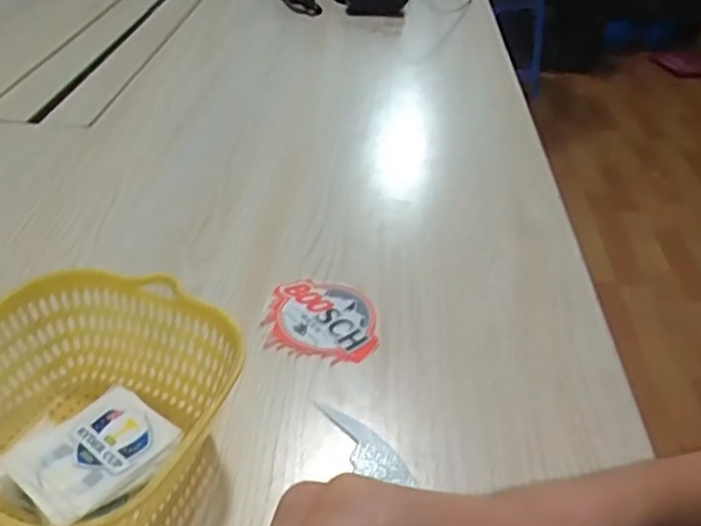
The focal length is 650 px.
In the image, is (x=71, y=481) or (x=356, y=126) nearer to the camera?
(x=71, y=481)

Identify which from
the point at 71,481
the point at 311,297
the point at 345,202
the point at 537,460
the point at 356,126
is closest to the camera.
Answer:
the point at 71,481

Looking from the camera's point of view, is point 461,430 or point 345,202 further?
point 345,202

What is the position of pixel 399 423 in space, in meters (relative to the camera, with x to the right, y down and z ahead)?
(0.032, 0.105, 0.426)

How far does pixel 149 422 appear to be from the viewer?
39.1 cm

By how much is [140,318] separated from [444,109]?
553 millimetres

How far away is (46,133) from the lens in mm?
738

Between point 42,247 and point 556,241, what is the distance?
1.687ft

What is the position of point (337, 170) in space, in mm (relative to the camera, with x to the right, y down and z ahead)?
(-14, -102, 714)

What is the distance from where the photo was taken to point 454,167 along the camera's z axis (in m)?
0.75

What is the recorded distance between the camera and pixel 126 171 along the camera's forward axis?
67.6 centimetres

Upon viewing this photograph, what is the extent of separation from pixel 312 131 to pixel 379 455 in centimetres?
45.8

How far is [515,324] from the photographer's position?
1.718 feet

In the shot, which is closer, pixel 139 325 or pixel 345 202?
pixel 139 325

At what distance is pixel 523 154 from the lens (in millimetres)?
757

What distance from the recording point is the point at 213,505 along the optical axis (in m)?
0.38

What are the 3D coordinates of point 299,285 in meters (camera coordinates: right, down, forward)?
(-0.042, 0.019, 0.535)

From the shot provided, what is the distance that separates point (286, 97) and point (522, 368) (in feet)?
1.53

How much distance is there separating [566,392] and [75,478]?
0.32 m

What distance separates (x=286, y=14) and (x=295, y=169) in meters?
0.68

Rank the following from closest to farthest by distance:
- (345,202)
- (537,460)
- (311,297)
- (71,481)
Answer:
(71,481), (537,460), (311,297), (345,202)

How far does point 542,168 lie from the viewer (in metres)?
0.75

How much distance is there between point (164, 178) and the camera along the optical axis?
0.67 metres
